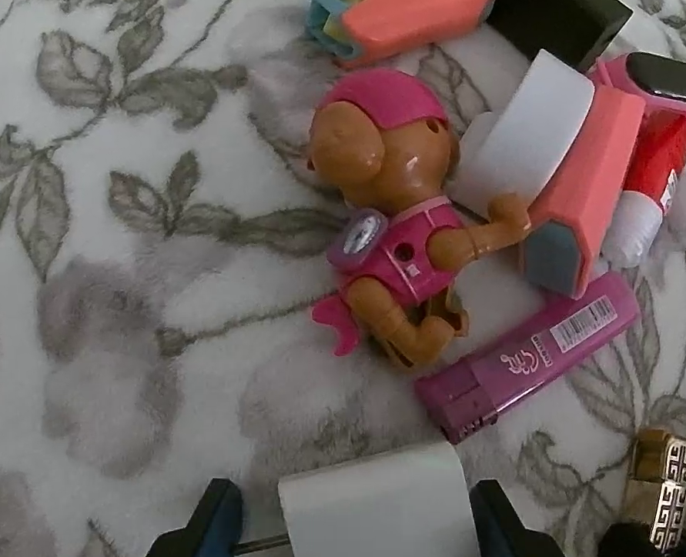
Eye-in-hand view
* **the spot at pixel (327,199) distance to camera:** 138 millimetres
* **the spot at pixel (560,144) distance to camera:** 106 millimetres
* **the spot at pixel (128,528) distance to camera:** 105 millimetres
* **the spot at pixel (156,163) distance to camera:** 136 millimetres
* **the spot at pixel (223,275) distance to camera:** 128 millimetres
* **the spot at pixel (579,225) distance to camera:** 104 millimetres
